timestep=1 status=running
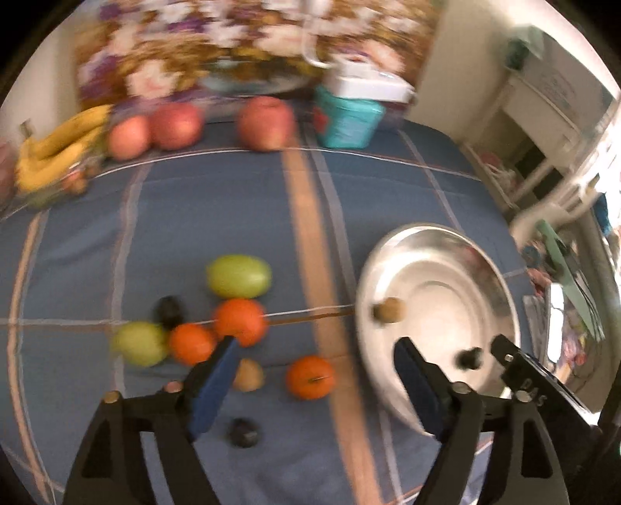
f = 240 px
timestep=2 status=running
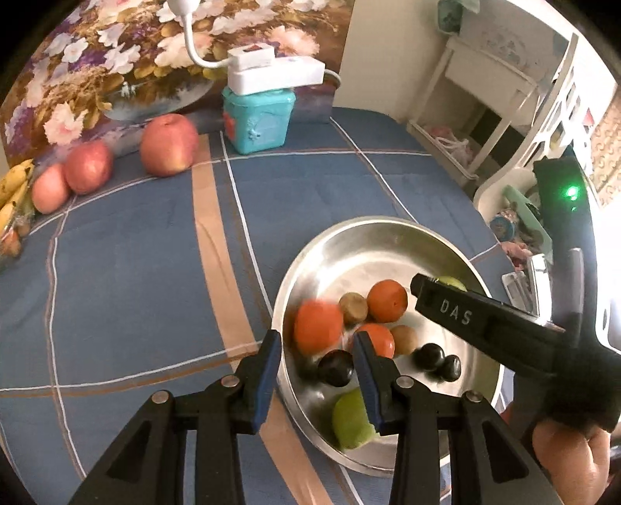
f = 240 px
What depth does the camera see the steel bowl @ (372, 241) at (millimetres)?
227 mm.
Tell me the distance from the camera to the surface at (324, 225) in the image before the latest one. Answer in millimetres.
251 mm.
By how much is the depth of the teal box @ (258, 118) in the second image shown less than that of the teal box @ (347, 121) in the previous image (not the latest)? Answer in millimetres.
38 mm.
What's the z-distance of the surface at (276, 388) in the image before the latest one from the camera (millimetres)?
180 mm.
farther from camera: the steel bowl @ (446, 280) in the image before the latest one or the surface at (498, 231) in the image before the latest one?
The surface at (498, 231) in the image before the latest one.
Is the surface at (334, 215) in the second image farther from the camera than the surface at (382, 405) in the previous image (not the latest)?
Yes.
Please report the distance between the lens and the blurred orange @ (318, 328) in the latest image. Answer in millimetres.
156 mm.
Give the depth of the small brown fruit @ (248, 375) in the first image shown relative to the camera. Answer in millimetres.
163 mm.
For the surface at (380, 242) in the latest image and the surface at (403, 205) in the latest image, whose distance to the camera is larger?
The surface at (403, 205) in the latest image.
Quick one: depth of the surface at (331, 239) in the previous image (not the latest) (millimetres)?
246 mm.
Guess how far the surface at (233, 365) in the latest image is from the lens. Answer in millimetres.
163 mm.
